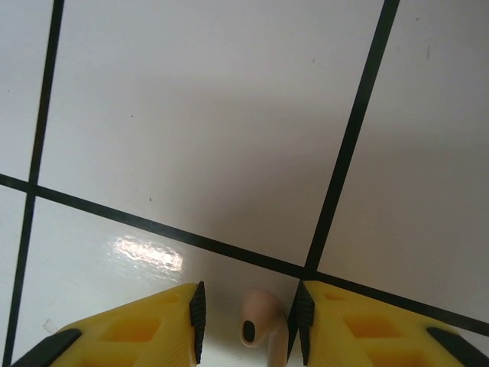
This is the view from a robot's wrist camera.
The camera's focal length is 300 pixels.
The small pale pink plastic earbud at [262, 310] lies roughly 0.5 centimeters from the fingertips.
